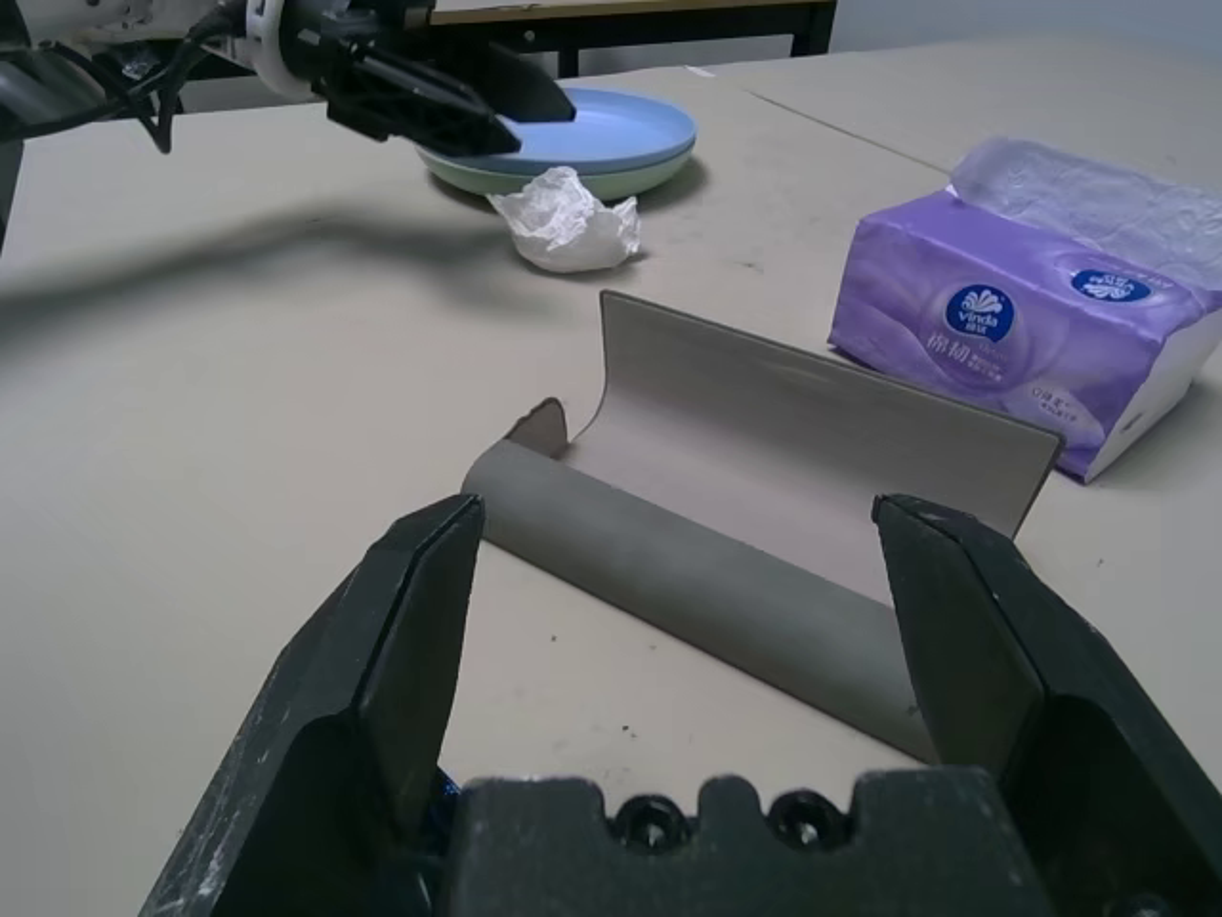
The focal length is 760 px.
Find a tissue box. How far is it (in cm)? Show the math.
Pixel: (1012, 316)
Opposite edges: (902, 206), (1200, 366)
Size in pixels = √((1200 − 902)² + (366 − 206)²) = 338 px
Physical size ≈ 12.5 cm
Distance from the camera = focal length × physical size ÷ size in pixels = 760 × 12.5 ÷ 338 = 28.1 cm
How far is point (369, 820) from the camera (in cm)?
8.2
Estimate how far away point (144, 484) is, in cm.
26.4
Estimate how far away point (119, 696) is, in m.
0.199
